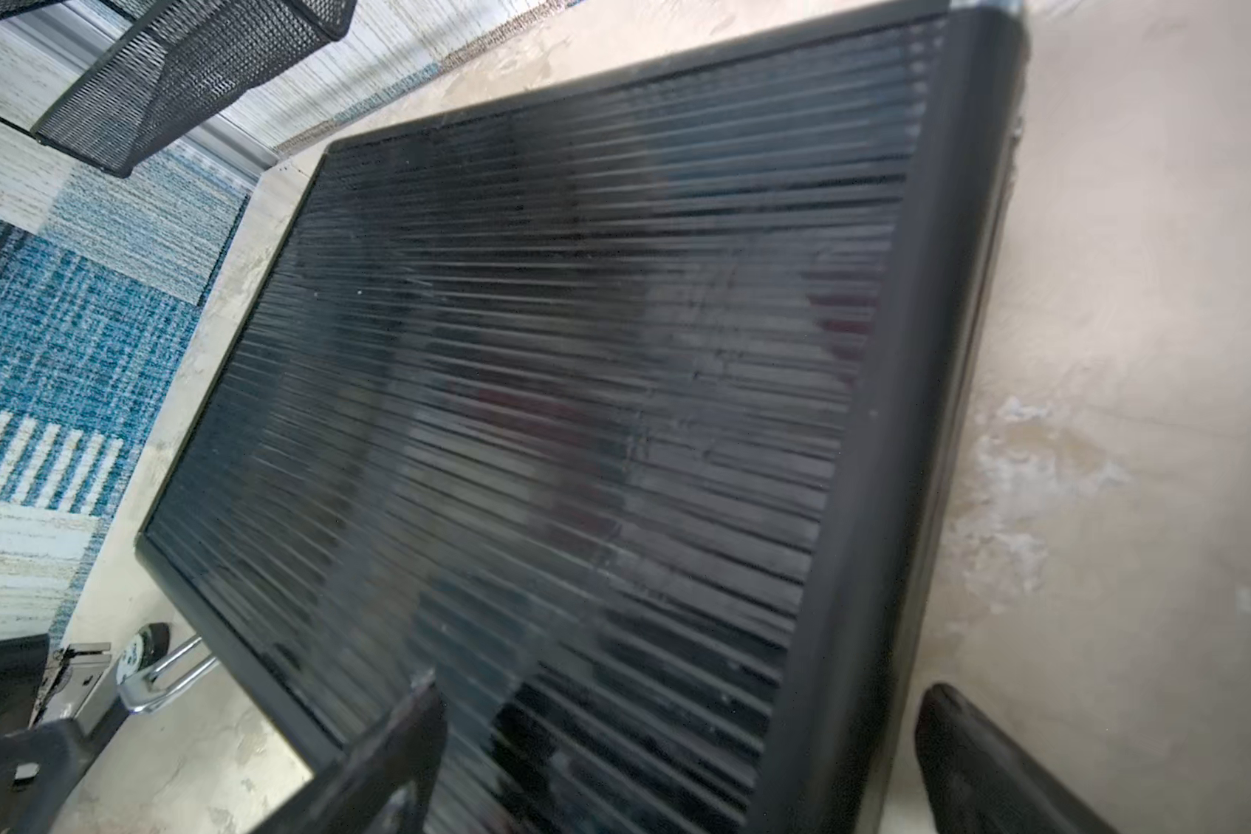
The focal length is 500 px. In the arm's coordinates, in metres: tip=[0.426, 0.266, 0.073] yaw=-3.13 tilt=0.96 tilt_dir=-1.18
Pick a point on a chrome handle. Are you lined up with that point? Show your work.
Chrome handle: pixel (153, 699)
Going straight down, the gripper lands at: (687, 723)
Gap right in the picture ≈ -0.243 m
Gap up in the picture ≈ -0.005 m (measured in the arm's xy plane; from this camera angle, the point appears above the landing spot)
Picture right, in the arm's axes = (cos(yaw), sin(yaw)) = (cos(-3.13), sin(-3.13)) = (-1.000, -0.012)
Picture up, in the arm's axes = (-sin(yaw), cos(yaw)) = (0.012, -1.000)
Move = gap right * picture right + gap up * picture up = -0.243 * (-1.000, -0.012) + (-0.005) * (0.012, -1.000) = (0.243, 0.008) m
New position = tip + move = (0.426, 0.266) + (0.243, 0.008) = (0.669, 0.274) m
Distance to move = sqrt(0.243^2 + 0.008^2) = 0.243 m
Lined up (within 0.02 m)? 0.243 >= 0.02, so no
